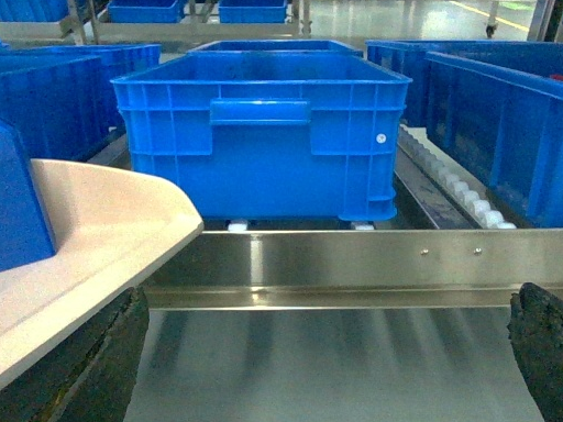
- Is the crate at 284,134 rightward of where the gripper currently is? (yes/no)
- no
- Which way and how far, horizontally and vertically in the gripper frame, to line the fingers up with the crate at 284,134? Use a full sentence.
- Aligning the claw with the crate at 284,134 in the tool frame takes 13 mm to the left and 100 mm down.
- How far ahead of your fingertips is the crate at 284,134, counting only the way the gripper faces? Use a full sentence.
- Along the gripper's pointing direction, the crate at 284,134 lies ahead of the fingertips by 359 mm.
